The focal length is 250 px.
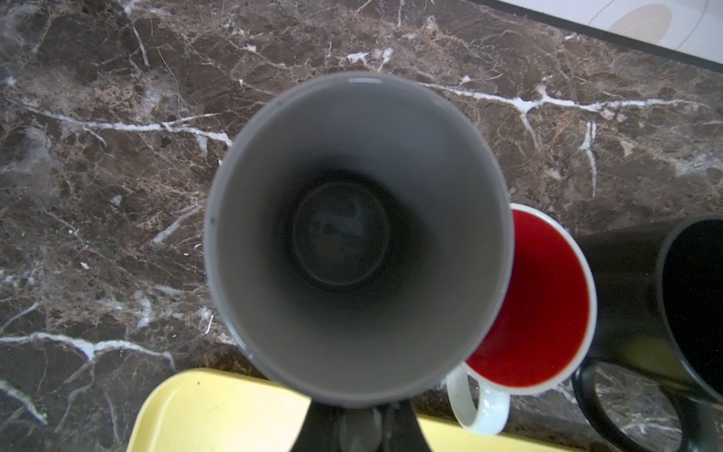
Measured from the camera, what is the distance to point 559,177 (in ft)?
0.74

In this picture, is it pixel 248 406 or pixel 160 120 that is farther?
pixel 160 120

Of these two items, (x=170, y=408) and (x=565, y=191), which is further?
(x=565, y=191)

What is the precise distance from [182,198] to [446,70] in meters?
0.26

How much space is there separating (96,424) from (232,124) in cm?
22.4

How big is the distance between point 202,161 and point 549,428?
0.34 m

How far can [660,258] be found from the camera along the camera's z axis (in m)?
0.12

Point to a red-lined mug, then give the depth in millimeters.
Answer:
(539,305), 150 millimeters

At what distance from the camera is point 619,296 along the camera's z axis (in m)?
0.13

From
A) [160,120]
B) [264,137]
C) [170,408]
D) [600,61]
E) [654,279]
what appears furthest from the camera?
[600,61]

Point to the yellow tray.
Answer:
(218,411)

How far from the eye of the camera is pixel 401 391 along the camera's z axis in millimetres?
64

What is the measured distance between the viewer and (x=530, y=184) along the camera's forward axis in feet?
0.73

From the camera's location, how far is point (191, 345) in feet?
0.60

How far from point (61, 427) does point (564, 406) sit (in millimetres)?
359

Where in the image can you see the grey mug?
(356, 238)

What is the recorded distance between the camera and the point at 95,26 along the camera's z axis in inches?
8.91

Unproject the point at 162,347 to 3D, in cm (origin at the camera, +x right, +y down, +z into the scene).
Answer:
(-14.4, 8.4, 18.3)

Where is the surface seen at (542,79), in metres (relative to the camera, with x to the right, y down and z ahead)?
(0.176, -0.131, 0.245)

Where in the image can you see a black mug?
[692,305]

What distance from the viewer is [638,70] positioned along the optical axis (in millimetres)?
254
